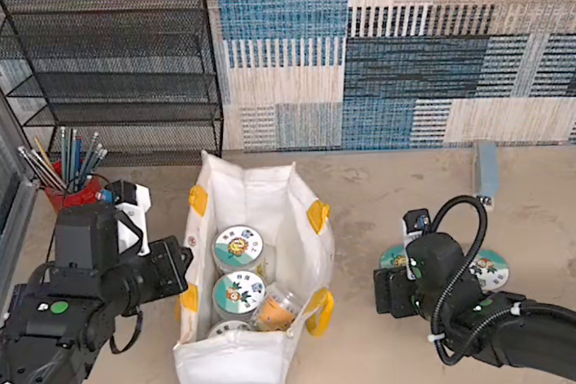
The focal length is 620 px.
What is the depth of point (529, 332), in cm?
62.5
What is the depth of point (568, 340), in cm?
57.9
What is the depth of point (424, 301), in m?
0.80
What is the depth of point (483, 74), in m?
1.14
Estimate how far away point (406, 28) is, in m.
1.06
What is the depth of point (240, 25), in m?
1.05
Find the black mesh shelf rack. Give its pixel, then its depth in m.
(65, 54), 1.090 m
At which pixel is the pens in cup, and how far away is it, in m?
(77, 166), 1.066 m
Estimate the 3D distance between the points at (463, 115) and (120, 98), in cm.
66.0
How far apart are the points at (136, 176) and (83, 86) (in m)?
0.19
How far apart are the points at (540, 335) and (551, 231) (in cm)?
55.8
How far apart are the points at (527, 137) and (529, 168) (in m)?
0.07
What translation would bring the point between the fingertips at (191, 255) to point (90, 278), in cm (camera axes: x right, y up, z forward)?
-6.1, -0.8, -21.1
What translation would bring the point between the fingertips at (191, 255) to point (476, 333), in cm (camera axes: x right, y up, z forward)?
33.4, -7.4, -15.1
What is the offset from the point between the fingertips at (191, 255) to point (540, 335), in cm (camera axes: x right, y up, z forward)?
38.2, -6.5, -20.8
